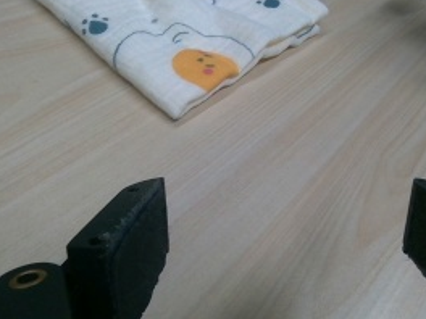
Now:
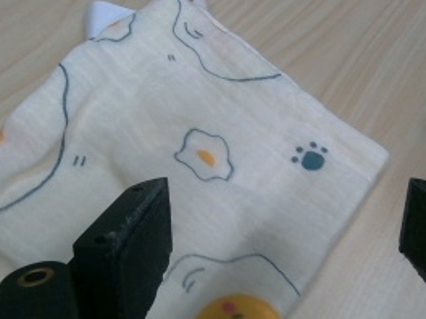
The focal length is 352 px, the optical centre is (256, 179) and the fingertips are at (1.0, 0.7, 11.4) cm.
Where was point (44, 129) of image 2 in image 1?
out of view
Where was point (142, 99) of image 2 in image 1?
out of view
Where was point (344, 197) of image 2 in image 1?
[291, 21]
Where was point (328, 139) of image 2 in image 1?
out of view
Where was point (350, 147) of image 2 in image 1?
[300, 0]
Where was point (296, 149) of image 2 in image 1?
out of view
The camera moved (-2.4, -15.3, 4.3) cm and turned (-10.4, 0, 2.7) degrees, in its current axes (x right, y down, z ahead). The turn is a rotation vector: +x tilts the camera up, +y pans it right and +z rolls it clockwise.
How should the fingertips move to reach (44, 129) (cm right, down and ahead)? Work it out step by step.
In image 1: out of view, so can't triangulate
Estimated depth ~ 14.0 cm
Right of the camera = (x - centre x) * depth / focal length = (44 - 256) * 14.0 / 352 = -8.4 cm
Down from the camera = (y - centre y) * depth / focal length = (129 - 179) * 14.0 / 352 = -2.0 cm
From the fingertips = (right, down, depth) - fingertips = (-8.4, -2.0, 14.0) - (1.0, 0.7, 11.4) = (-9.4, -2.7, 2.6) cm
If I closed now, would that point be between the fingertips? no
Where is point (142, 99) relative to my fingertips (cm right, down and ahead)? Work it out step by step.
In image 1: out of view, so can't triangulate
Estimated depth ~ 16.2 cm
Right of the camera = (x - centre x) * depth / focal length = (142 - 256) * 16.2 / 352 = -5.2 cm
Down from the camera = (y - centre y) * depth / focal length = (99 - 179) * 16.2 / 352 = -3.7 cm
From the fingertips = (right, down, depth) - fingertips = (-5.2, -3.7, 16.2) - (1.0, 0.7, 11.4) = (-6.2, -4.4, 4.8) cm
If I closed now, would that point be between the fingertips? no
